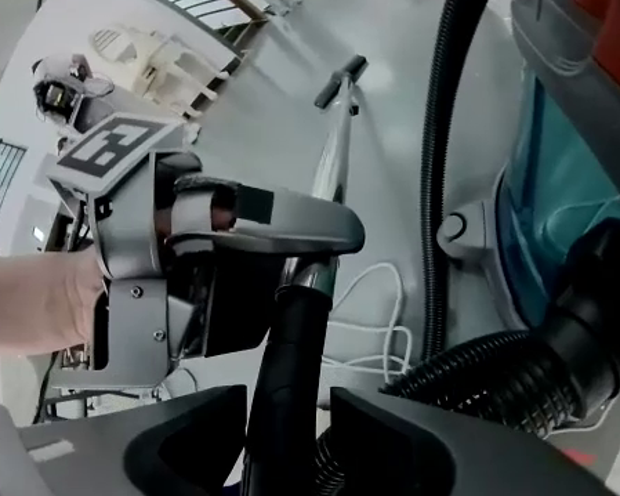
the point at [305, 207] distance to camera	5 inches
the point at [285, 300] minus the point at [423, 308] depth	-8 inches
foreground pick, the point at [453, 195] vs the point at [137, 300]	the point at [137, 300]
